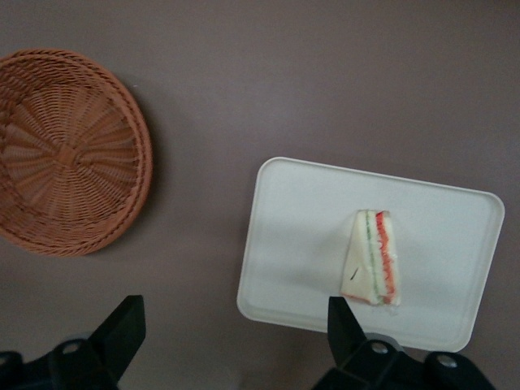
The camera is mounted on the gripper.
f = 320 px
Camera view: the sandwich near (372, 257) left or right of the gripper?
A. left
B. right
B.
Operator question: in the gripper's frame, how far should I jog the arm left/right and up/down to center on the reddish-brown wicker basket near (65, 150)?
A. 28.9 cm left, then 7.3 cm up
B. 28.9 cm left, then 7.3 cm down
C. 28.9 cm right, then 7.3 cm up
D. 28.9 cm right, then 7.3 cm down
A.
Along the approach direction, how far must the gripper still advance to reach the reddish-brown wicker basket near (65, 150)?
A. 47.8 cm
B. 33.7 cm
B.
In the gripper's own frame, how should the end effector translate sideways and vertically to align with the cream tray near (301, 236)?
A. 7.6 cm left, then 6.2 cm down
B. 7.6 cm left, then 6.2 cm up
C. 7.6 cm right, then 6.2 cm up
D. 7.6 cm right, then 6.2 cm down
D.
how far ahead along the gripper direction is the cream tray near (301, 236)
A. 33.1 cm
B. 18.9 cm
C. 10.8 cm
A.
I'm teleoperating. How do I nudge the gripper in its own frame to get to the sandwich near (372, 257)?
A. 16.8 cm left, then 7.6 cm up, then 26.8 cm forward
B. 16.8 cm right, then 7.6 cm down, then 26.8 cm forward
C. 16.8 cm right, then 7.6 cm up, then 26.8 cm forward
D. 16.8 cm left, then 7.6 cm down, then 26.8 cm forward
B.
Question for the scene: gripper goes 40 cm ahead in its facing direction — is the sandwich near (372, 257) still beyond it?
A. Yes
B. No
B.
